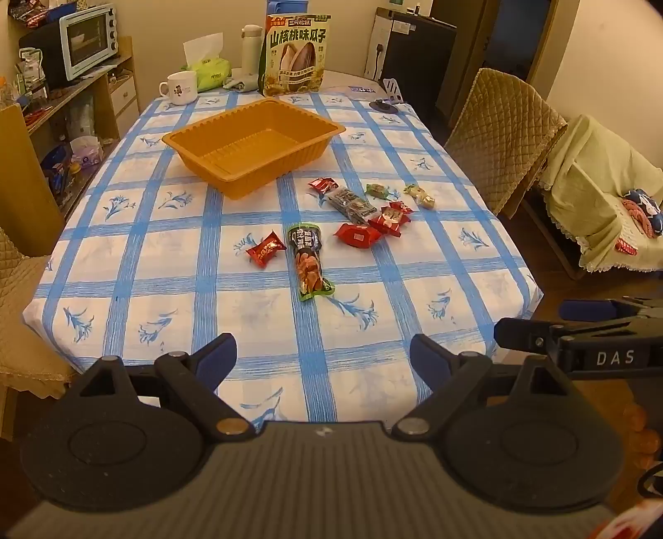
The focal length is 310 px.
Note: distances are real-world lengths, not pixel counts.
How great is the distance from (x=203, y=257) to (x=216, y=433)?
1.185 ft

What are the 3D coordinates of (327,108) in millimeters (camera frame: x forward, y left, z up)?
(756, -12, 413)

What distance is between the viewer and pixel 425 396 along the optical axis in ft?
0.997

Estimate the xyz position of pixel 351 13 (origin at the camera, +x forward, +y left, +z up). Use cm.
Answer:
(112.1, -13.4, 118.7)

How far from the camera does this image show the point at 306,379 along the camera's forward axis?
304 millimetres

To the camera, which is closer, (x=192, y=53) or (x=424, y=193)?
(x=424, y=193)

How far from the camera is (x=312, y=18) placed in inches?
24.97

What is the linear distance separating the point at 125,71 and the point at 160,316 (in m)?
1.518

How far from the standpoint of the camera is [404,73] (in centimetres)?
110.7

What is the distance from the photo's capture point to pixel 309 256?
37.9cm

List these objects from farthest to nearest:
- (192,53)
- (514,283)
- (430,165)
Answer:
(192,53)
(430,165)
(514,283)

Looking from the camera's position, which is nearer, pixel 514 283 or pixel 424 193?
pixel 514 283

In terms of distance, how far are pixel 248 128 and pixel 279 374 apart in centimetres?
50.2

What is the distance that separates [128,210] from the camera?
42.6 centimetres

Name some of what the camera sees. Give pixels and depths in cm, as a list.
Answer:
- orange tray [254,143]: 58.4 cm
- long green packet [309,261]: 36.9 cm

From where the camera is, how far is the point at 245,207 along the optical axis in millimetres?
457

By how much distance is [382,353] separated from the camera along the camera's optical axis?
0.334 meters

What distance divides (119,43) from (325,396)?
5.712ft
